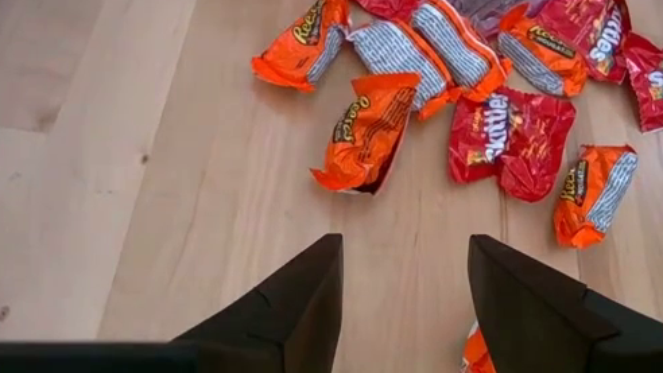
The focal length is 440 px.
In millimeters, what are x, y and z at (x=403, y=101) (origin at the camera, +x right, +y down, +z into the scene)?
(38, -44, 224)

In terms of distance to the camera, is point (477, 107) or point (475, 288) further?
point (477, 107)

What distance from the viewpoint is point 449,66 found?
0.823 ft

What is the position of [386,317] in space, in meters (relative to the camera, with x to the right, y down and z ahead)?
(0.027, 0.063, 0.211)

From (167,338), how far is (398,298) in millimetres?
106

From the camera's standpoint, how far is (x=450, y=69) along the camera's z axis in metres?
0.25

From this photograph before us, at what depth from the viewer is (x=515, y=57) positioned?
268 millimetres

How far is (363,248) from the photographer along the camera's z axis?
221 mm

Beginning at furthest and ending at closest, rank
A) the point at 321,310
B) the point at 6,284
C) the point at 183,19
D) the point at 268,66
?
the point at 183,19
the point at 268,66
the point at 6,284
the point at 321,310

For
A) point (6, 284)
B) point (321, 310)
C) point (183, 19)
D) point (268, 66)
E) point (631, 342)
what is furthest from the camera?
point (183, 19)

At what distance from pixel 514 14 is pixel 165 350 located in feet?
0.98

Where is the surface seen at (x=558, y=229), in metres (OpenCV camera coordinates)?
(0.125, 0.024, 0.228)

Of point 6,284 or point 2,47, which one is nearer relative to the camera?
point 6,284

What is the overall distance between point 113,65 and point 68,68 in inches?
0.85

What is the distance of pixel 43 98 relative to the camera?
0.751 feet

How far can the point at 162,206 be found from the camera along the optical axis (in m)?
0.22

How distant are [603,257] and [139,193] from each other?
0.25 meters

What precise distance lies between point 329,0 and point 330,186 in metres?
0.12

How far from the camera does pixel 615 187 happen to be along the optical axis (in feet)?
0.74

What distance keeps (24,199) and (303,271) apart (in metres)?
0.19

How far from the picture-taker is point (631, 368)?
0.05 metres

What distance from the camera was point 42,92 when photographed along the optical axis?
0.23 m
